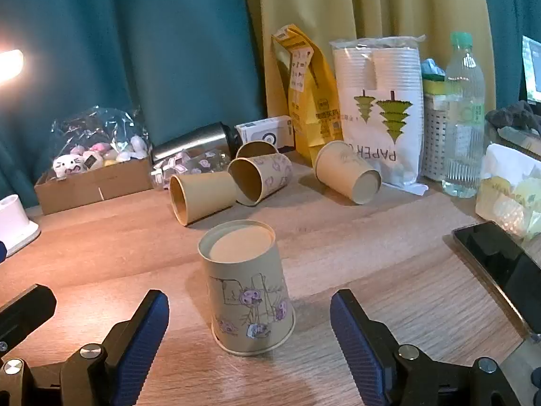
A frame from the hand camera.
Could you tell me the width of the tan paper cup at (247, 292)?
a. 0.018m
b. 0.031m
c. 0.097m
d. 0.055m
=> d.
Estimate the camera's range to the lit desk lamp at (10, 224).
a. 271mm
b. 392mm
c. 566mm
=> b.
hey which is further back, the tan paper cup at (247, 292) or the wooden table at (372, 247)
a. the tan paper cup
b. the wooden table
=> b.
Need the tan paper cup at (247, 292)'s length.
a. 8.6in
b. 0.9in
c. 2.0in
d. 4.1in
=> d.
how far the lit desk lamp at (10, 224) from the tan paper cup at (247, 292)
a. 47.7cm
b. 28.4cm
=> a.
